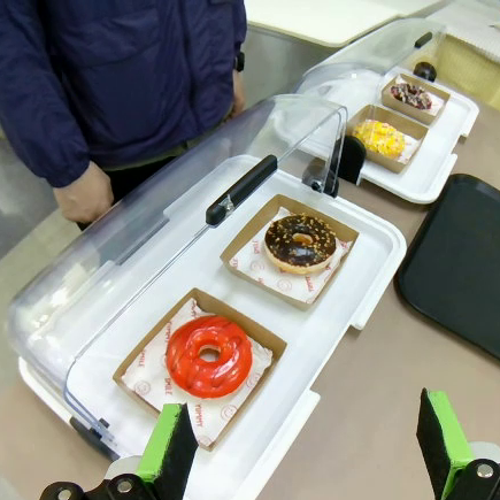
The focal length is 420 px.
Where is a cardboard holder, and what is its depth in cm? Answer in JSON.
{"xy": [346, 235], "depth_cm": 56.3}
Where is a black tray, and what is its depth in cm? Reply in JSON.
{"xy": [484, 269], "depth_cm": 58.1}
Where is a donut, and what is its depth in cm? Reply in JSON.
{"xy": [202, 378], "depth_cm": 40.5}
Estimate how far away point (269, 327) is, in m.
0.487
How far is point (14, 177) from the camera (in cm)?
183.0
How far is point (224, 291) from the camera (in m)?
0.511
